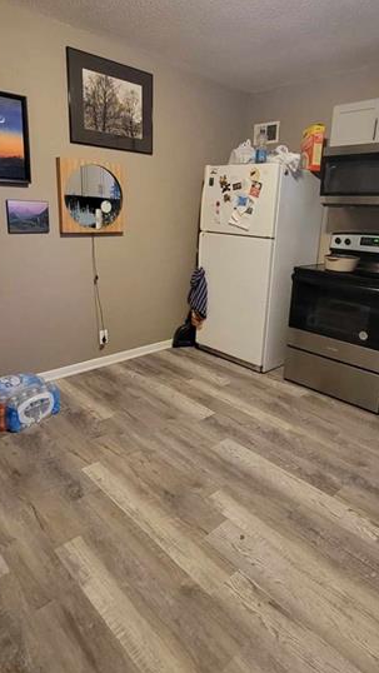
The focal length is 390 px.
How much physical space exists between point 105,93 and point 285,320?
7.23 ft

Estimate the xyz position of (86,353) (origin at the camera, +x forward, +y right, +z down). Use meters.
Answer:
(3.16, -0.80, 0.11)

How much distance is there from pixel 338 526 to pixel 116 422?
1.32m

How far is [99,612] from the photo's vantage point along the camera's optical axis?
4.49 feet

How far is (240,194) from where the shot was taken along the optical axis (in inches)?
118

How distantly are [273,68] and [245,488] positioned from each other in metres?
3.09

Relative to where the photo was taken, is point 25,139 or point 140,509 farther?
point 25,139

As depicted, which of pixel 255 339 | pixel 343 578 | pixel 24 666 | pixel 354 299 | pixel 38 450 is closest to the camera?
pixel 24 666

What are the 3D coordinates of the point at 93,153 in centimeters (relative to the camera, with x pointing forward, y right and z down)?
(277, -70, -134)

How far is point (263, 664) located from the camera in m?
1.23

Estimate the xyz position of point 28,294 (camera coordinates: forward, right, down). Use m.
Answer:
(2.73, -1.10, -0.30)

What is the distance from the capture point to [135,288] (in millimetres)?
3325

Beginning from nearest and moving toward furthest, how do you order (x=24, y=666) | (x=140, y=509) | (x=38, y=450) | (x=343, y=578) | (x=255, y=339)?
1. (x=24, y=666)
2. (x=343, y=578)
3. (x=140, y=509)
4. (x=38, y=450)
5. (x=255, y=339)

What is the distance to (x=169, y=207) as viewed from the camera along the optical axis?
3347 millimetres

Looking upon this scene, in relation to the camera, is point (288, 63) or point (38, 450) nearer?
point (38, 450)

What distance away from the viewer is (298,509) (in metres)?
1.79

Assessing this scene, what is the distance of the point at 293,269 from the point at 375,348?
0.89 meters

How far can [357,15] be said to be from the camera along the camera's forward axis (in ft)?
6.73

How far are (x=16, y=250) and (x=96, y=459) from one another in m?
1.45

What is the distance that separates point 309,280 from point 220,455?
141 centimetres

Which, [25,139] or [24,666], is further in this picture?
[25,139]

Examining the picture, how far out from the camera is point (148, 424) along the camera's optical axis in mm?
2420

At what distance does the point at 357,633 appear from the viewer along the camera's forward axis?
1314 millimetres
